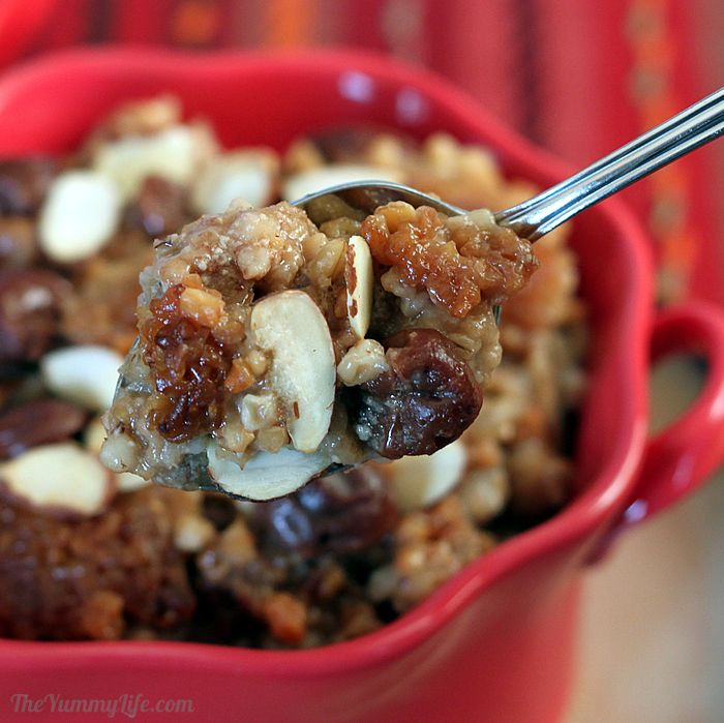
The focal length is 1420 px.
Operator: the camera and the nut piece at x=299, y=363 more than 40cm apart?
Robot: no
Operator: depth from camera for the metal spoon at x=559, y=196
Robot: 19.6cm
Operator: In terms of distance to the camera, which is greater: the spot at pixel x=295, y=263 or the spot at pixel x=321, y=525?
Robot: the spot at pixel x=321, y=525
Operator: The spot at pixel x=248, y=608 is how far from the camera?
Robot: 23.3cm
